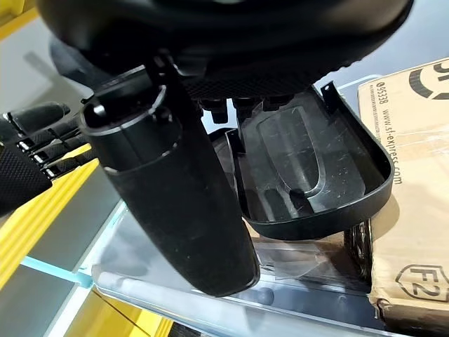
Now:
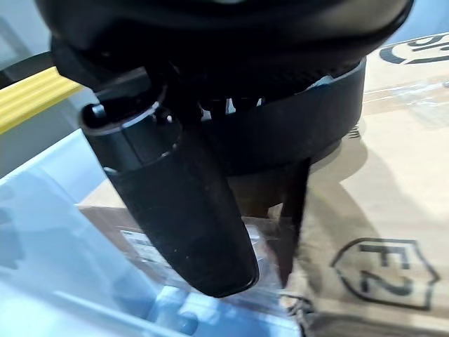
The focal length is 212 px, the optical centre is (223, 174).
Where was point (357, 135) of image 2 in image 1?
[400, 182]
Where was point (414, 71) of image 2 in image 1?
[441, 110]
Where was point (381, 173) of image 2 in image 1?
[419, 220]
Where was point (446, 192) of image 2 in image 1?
out of view
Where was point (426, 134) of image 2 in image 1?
out of view
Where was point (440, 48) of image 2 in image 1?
out of view
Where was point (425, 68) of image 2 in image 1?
out of view
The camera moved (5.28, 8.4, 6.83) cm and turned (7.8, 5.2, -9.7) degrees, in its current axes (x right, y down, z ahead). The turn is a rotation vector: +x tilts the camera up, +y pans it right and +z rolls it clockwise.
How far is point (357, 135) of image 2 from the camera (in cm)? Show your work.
In image 1: (400, 182)
Lens distortion: small
Without the rotation = (400, 182) rotated by (-7.8, -5.2, 9.7) degrees = (367, 237)
Parallax in y = 237 - 135 = 102 px
Pixels from centre = 237 - 174 = 63 px
Depth = (focal length × move down - pixels from centre × move ahead) / parallax = (212 × 8.4 - 63 × 6.83) / 102 = (1780.8 - 430.29) / 102 = 1350.51 / 102 = 13.2 cm
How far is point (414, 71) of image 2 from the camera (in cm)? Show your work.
In image 1: (441, 110)
Lens distortion: small
Without the rotation = (441, 110) rotated by (-7.8, -5.2, 9.7) degrees = (406, 176)
Parallax in y = 176 - 71 = 105 px
Pixels from centre = 176 - 174 = 2 px
Depth = (focal length × move down - pixels from centre × move ahead) / parallax = (212 × 8.4 - 2 × 6.83) / 105 = (1780.8 - 13.66) / 105 = 1767.14 / 105 = 16.8 cm
